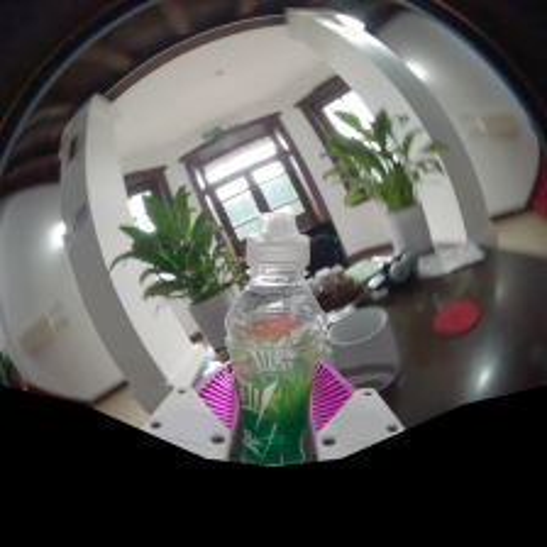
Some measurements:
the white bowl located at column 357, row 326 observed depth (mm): 286
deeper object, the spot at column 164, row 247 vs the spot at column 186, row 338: spot at column 186, row 338
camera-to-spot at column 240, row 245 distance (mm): 3781
